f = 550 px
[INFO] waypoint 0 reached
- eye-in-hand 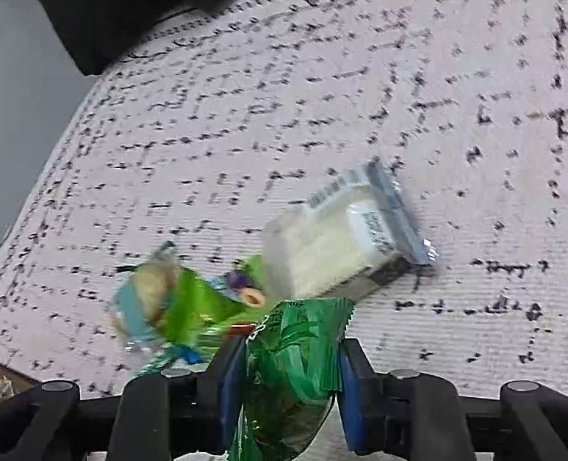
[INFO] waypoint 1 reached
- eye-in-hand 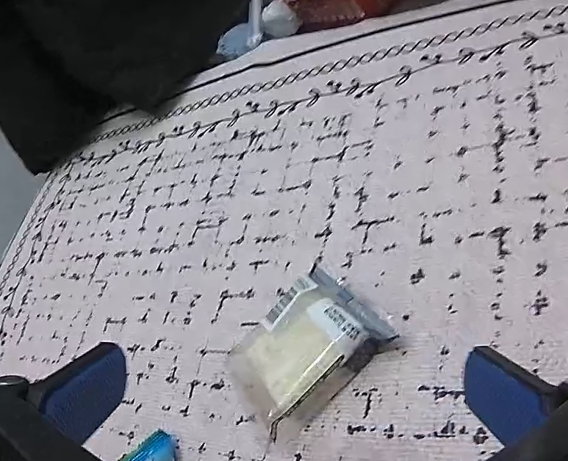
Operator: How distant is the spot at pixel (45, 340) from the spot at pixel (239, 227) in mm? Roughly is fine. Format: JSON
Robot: {"result_mm": 193}
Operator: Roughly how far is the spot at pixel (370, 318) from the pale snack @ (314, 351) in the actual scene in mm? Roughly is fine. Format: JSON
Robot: {"result_mm": 30}
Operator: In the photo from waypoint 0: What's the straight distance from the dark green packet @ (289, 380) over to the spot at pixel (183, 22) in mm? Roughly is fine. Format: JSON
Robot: {"result_mm": 471}
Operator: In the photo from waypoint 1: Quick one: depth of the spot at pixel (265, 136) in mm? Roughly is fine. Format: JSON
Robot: {"result_mm": 397}
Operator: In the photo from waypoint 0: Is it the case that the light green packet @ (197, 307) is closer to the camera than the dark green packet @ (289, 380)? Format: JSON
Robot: {"result": false}
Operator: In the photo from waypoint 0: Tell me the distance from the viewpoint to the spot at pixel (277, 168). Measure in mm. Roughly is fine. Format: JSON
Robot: {"result_mm": 322}
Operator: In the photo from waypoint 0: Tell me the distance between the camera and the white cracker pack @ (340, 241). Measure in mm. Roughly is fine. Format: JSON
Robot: {"result_mm": 228}
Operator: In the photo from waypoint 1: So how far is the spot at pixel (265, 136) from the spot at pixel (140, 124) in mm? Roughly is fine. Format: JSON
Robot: {"result_mm": 178}
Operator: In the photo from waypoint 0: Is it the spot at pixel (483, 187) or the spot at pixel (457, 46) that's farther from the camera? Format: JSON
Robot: {"result": "spot at pixel (457, 46)"}
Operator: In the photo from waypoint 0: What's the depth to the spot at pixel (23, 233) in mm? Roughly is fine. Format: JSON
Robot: {"result_mm": 485}
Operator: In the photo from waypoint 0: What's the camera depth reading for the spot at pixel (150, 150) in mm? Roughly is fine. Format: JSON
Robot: {"result_mm": 420}
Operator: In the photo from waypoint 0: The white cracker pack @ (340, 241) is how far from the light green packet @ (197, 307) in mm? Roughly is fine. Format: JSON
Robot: {"result_mm": 67}
